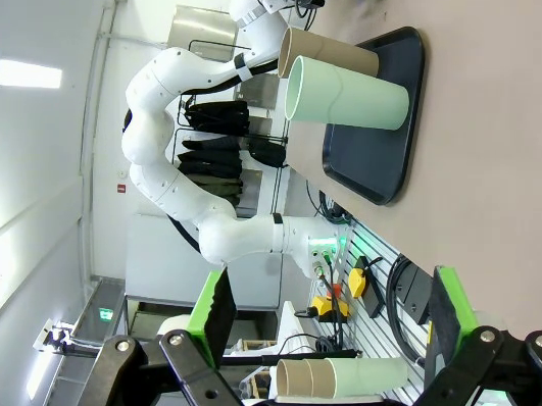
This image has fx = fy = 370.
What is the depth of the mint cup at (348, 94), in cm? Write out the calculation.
Physical span ≈ 7.1 cm
Edge pixels: (342, 124), (353, 72)
Span in pixels = √((353 − 342)² + (124 − 72)²) = 53 px
Depth = focal length × physical span / span in pixels = 370 × 7.1 / 53 = 49.6 cm
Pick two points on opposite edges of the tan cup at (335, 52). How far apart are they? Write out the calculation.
Physical span ≈ 15.9 cm
Edge pixels: (280, 52), (373, 52)
Span in pixels = 373 − 280 = 93 px
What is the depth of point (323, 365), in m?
0.618
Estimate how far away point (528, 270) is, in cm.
28.1
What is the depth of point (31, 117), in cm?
229.4
